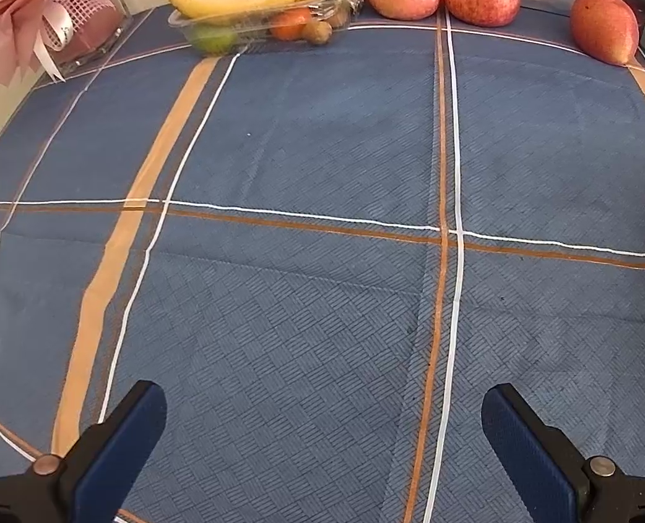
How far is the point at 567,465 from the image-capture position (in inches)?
2.40

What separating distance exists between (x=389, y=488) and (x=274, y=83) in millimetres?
310

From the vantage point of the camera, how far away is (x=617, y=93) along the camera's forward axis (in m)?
0.234

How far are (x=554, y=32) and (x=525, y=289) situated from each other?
299 millimetres

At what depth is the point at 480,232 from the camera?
211mm

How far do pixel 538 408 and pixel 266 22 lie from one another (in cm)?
36.1

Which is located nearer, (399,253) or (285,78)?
(399,253)

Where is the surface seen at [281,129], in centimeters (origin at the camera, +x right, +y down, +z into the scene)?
(-3.0, -10.0, 27.4)

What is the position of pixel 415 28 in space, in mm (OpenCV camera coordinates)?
(89, -224, 307)

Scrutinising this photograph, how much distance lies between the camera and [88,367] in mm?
217

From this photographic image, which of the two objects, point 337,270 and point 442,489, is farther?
point 337,270

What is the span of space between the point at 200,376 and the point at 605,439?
231 mm

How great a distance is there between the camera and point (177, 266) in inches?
9.34

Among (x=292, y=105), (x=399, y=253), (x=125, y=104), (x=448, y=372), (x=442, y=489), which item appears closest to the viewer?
(x=442, y=489)

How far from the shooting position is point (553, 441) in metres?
0.069

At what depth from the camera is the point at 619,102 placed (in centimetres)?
22.9

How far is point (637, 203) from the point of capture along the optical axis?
0.641 feet

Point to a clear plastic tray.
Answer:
(251, 23)
